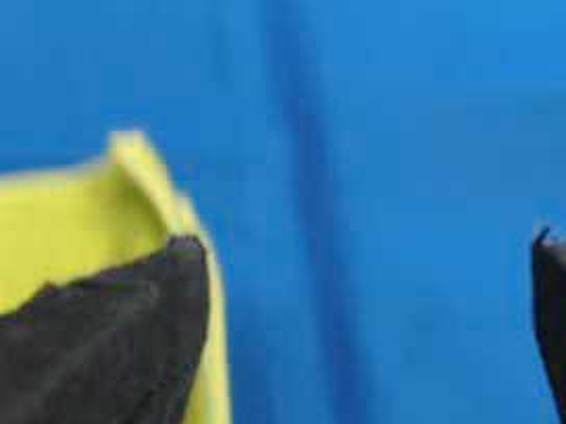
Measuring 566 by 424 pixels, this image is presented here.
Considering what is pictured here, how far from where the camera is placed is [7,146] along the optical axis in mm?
452

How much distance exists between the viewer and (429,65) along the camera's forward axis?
0.481 meters

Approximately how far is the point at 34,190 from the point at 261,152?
0.258ft

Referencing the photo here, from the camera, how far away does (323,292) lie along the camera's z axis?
0.424 metres

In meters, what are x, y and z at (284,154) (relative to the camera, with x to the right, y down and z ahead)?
(0.000, -0.020, 0.455)

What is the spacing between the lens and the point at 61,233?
0.412 metres

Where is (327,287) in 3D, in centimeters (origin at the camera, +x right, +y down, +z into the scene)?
(1.4, 2.4, 42.5)

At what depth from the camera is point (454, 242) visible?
1.434ft

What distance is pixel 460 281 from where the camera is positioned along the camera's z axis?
428 millimetres

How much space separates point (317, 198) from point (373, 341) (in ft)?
0.187

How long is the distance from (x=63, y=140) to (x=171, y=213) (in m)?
0.072

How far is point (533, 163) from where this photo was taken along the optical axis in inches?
18.00

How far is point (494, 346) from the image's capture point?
1.362 ft

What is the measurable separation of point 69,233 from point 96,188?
0.060ft

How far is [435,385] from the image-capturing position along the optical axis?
1.332 feet

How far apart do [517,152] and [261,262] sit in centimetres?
10.1

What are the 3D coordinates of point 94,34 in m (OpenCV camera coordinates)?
(-0.068, -0.064, 0.483)

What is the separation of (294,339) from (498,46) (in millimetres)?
147
